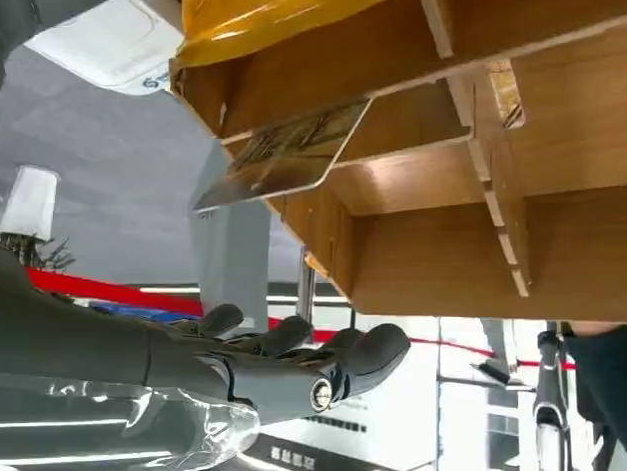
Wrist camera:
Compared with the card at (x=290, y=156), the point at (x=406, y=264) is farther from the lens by 10.9 centimeters.
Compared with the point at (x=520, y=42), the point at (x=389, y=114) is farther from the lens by 4.3 centimeters.
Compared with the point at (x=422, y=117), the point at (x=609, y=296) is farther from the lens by 4.3 centimeters.
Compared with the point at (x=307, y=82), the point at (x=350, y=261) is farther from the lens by 10.5 centimeters.
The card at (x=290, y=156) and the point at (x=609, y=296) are 15.9 centimeters apart.
